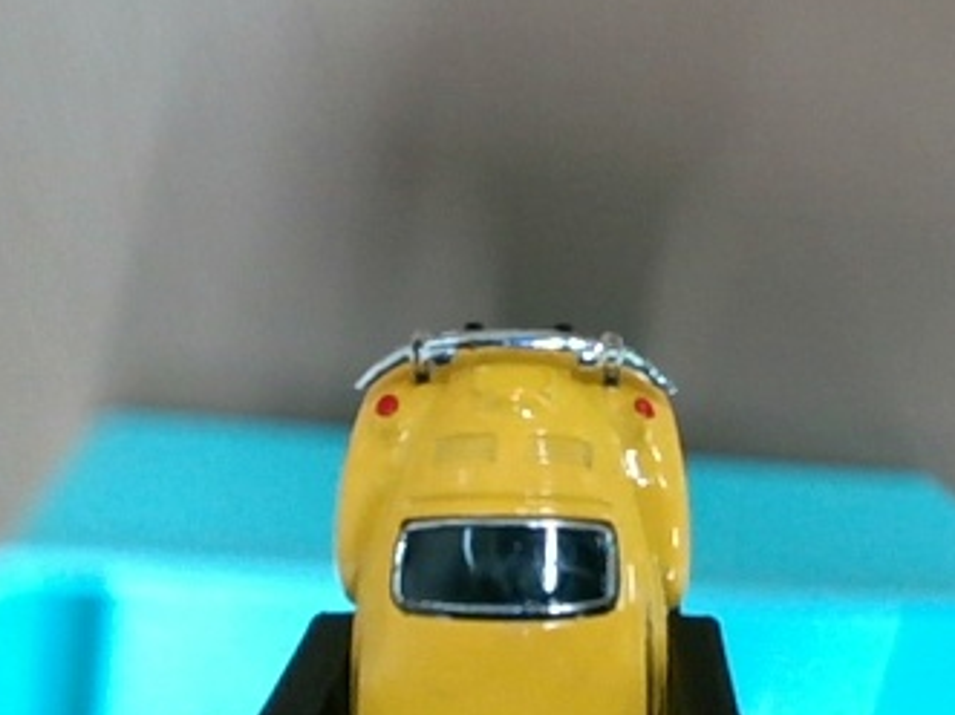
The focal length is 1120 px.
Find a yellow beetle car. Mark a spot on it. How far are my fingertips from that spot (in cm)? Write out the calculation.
Where the fingertips would meet: pixel (512, 677), depth: about 16.4 cm
Yellow beetle car: pixel (512, 503), depth: about 14.1 cm
Ahead = object depth - fingertip depth = 14.1 - 16.4 = -2.3 cm
Right of the fingertips: about 0.1 cm
Down from the fingertips: about -3.1 cm
Total distance = sqrt(ahead^2 + right^2 + down^2) = sqrt((-2.3)^2 + 0.1^2 + (-3.1)^2) = 3.9 cm
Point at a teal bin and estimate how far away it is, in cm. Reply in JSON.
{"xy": [122, 575], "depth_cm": 24.7}
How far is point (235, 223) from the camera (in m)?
0.329
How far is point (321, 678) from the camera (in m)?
0.141
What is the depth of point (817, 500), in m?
0.374
